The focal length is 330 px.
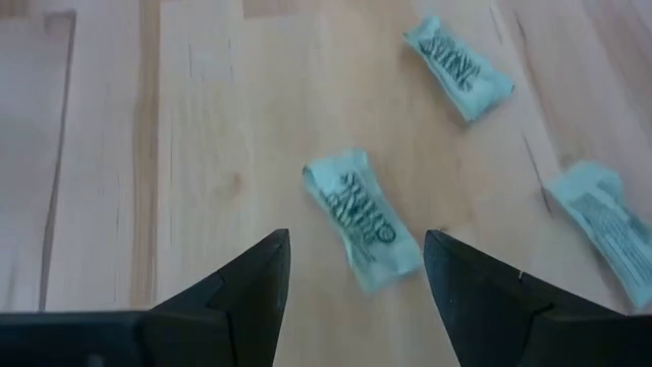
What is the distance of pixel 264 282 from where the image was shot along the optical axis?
0.075m

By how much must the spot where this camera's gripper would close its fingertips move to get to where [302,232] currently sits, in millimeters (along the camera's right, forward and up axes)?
(-21, 27, 0)

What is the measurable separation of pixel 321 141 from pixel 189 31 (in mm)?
92

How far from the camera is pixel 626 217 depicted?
12.8 cm

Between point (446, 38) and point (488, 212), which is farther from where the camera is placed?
point (446, 38)

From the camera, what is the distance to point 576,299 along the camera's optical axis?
63 mm

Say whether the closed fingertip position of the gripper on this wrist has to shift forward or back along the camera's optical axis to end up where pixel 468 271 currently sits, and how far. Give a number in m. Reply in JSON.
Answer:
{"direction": "back", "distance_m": 0.031}

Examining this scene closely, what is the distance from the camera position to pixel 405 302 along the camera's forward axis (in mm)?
128

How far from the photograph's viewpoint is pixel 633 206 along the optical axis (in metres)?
0.139

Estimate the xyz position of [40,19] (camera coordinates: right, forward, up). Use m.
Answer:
(-0.151, 0.171, 0.087)

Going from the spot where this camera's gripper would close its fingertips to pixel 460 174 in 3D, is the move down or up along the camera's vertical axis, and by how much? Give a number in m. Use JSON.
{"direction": "up", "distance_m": 0.024}

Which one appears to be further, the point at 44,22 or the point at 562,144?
the point at 44,22

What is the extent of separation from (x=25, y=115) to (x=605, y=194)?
0.258m

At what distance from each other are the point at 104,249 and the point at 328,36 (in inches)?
5.56

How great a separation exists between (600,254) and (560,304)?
0.100 m

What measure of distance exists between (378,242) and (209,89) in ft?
0.350

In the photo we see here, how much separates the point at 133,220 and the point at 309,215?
74 mm

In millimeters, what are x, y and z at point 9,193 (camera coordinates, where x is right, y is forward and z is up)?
(-139, 142, -3)

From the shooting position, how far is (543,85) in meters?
0.158

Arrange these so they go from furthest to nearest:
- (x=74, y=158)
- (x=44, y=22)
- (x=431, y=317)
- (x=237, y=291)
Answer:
(x=44, y=22)
(x=74, y=158)
(x=431, y=317)
(x=237, y=291)

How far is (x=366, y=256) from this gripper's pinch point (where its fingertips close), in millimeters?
20

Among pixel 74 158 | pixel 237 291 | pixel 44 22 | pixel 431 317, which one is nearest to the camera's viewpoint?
pixel 237 291

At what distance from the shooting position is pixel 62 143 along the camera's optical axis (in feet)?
0.490

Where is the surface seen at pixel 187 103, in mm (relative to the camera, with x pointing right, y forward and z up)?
(-67, 155, 39)

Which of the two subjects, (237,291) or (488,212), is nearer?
(237,291)

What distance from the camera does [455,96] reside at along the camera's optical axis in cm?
14.9

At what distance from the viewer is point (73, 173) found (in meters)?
0.145
